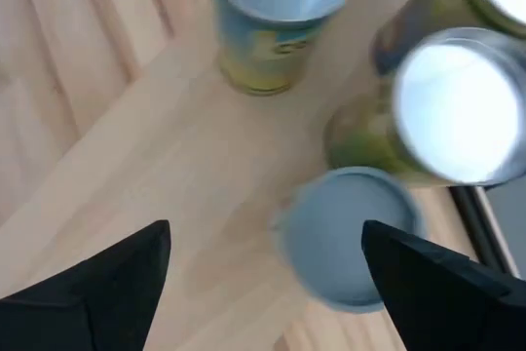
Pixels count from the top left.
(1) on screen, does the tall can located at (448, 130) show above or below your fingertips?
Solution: above
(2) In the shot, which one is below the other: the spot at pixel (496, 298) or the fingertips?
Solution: the spot at pixel (496, 298)
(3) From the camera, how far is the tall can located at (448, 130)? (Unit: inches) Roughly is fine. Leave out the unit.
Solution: 5
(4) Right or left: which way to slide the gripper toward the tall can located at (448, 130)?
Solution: right
